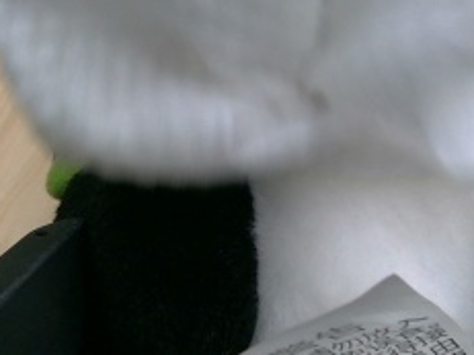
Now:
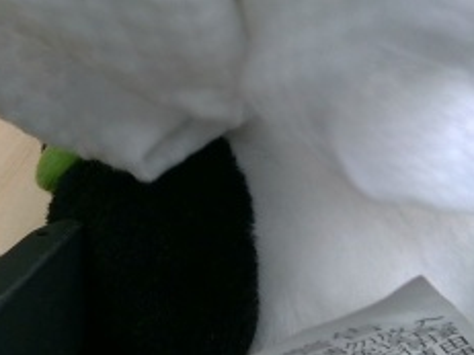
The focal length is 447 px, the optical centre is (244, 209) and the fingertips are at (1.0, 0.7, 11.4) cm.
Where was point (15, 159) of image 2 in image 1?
[28, 169]
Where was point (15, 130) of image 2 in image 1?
[30, 140]
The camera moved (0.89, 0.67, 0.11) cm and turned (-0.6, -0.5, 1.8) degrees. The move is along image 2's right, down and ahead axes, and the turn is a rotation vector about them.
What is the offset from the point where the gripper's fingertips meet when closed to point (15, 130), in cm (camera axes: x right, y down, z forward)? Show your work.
Same point in image 1: (30, 140)
Lens distortion: small
Without the rotation = (30, 140) rotated by (0.6, 0.5, -1.8) degrees = (32, 142)
Shift in x = 32 - 15 = 17 px
Pixels from centre = 32 - 244 = -212 px
Depth = (focal length * move right - pixels from centre * move ahead) / shift = (447 * 0.89 - (-212) * 0.11) / 17 = (397.83 - (-23.32)) / 17 = 421.15 / 17 = 24.8 cm
Right of the camera: about -12.8 cm
Down from the camera: about -4.5 cm
From the fingertips = (right, down, depth) - fingertips = (-12.8, -4.5, 24.8) - (1.0, 0.7, 11.4) = (-13.8, -5.2, 13.4) cm
Would closing now pinch that exact spot? no
